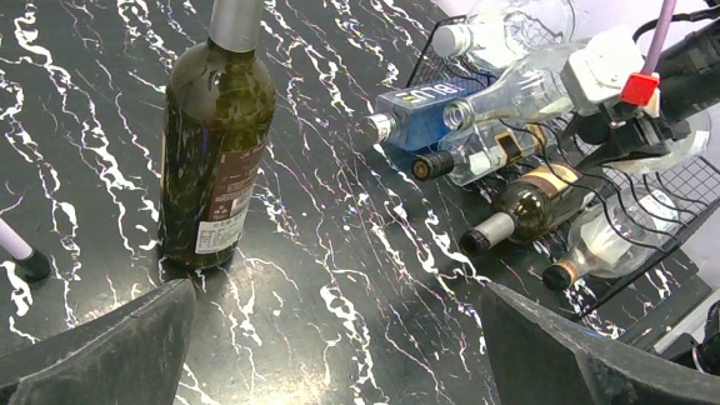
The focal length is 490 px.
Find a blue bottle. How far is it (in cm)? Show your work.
Position in the image: (409, 118)
Endpoints: (420, 86), (433, 144)
Span in pixels = sqrt((433 - 420)^2 + (144 - 86)^2) = 59 px
Real span: about 7.4 cm
Depth = focal length * real span / span in pixels = 490 * 7.4 / 59 = 61.5 cm
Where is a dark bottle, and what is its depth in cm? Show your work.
Position in the image: (540, 199)
Endpoints: (511, 182), (544, 234)
Span in pixels = sqrt((544 - 511)^2 + (234 - 182)^2) = 62 px
Real span: about 7.1 cm
Depth = focal length * real span / span in pixels = 490 * 7.1 / 62 = 56.1 cm
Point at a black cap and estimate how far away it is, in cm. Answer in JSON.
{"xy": [431, 166], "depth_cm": 54.3}
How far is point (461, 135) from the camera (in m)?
0.587
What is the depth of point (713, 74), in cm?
36.0
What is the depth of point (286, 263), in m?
0.490
